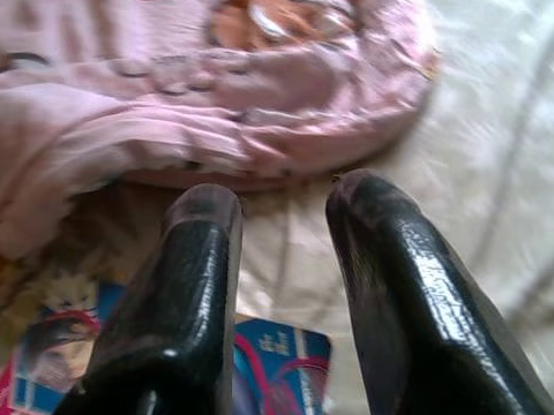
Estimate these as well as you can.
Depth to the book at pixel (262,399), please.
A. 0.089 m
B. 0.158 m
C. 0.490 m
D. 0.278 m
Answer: D. 0.278 m
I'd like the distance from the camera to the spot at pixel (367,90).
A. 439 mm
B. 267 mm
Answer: A. 439 mm
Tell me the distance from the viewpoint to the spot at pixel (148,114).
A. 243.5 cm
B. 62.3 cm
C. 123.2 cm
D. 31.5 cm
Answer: D. 31.5 cm
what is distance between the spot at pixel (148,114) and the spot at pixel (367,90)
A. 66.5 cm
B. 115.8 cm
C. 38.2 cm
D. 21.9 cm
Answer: D. 21.9 cm
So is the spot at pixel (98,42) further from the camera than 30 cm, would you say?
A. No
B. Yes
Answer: B. Yes
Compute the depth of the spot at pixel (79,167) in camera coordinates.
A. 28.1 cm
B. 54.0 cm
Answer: A. 28.1 cm
